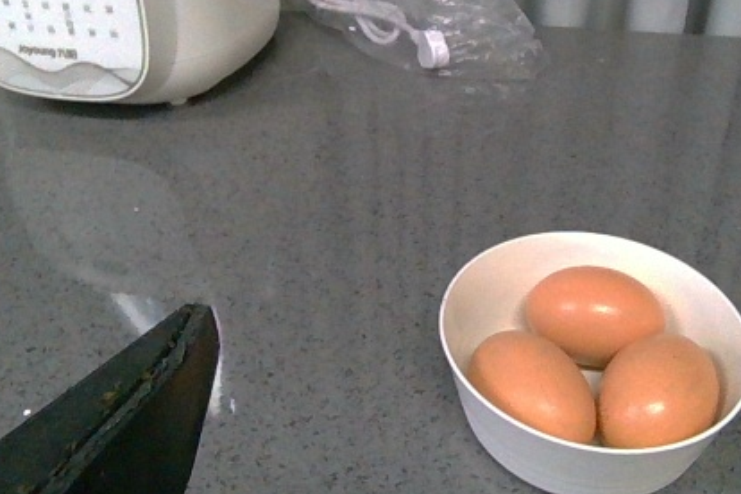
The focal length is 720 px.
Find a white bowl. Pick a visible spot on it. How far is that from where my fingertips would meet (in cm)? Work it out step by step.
Where the fingertips would meet: at (492, 331), depth: about 10.0 cm
White bowl: at (484, 296), depth: about 30.4 cm
Forward = object depth - fingertip depth = 30.4 - 10.0 = 20.4 cm
Right of the fingertips: about 1.3 cm
Down from the fingertips: about 3.1 cm
Distance = sqrt(forward^2 + right^2 + down^2) = sqrt(20.4^2 + 1.3^2 + 3.1^2) = 20.7 cm
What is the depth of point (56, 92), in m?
0.49
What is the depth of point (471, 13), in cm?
58.5
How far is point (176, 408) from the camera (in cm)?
8.7
